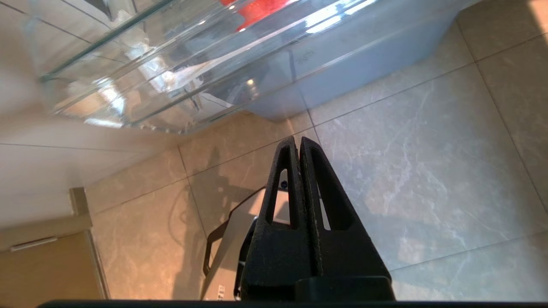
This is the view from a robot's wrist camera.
> Distance from camera to the spot at (129,185): does it exceed 6 feet?
A. No
B. Yes
A.
> Length of the straight line joining the spot at (129,185) and the spot at (159,236)?
A. 1 foot
B. 3 feet
C. 2 feet
A.
> How far is the spot at (472,103) from me, looking through this camera?
A. 1 foot
B. 7 feet
C. 3 feet
D. 15 feet
C.
> How far does the spot at (142,186) lie from the point of view of this shot?
A. 4 feet
B. 9 feet
A.
> Find the distance between the spot at (176,173) and the camera.
A. 2 feet
B. 4 feet
C. 1 foot
D. 9 feet
B.
> what is distance of the spot at (28,281) to the camera
A. 4 feet
B. 7 feet
A.
